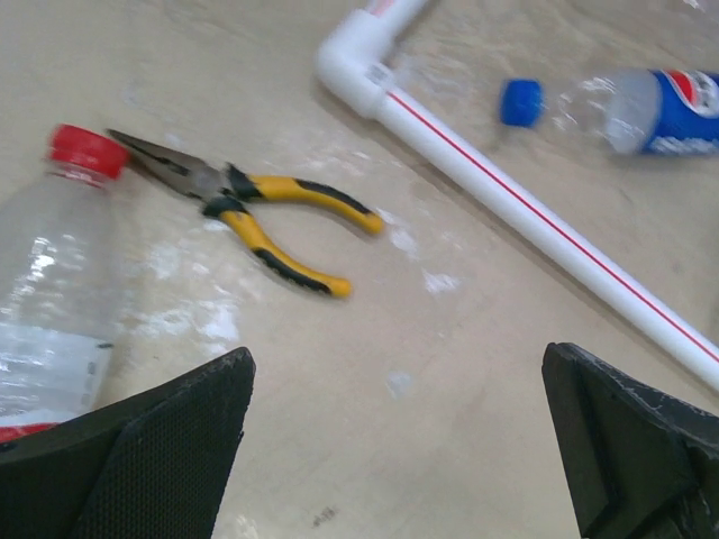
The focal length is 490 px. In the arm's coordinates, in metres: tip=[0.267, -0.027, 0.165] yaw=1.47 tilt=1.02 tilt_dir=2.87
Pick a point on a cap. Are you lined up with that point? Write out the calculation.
Cap: at (82, 148)
Spot straight below the gripper: (350, 350)
Error right in the picture: about -0.138 m
Error up in the picture: about 0.097 m
Picture right, in the arm's axes = (cos(yaw), sin(yaw)) = (cos(1.47), sin(1.47)) = (0.101, 0.995)
Picture up, in the arm's axes = (-sin(yaw), cos(yaw)) = (-0.995, 0.101)
Move = error right * picture right + error up * picture up = -0.138 * (0.101, 0.995) + 0.097 * (-0.995, 0.101) = (-0.110, -0.128) m
Goal = tip + move = (0.267, -0.027) + (-0.110, -0.128) = (0.157, -0.155) m
Distance to move = sqrt((-0.110)^2 + (-0.128)^2) = 0.169 m
Lined up (within 0.02 m)? 0.169 >= 0.02, so no
